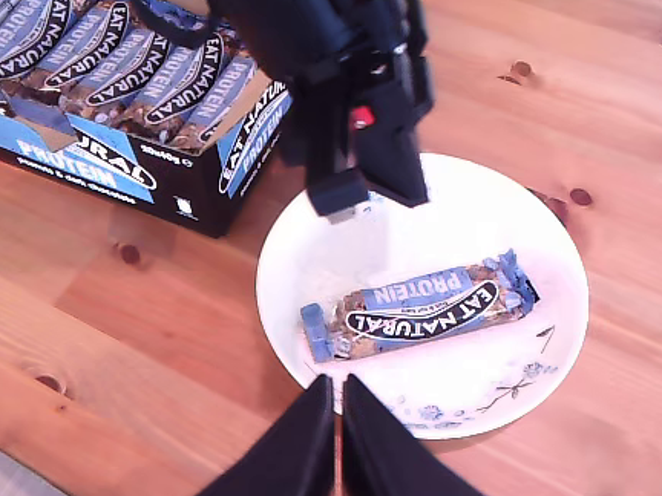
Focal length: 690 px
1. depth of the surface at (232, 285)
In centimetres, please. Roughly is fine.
45
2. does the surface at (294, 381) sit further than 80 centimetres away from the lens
No
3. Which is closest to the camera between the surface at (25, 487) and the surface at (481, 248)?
surface at (481, 248)
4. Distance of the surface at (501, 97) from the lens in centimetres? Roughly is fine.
54
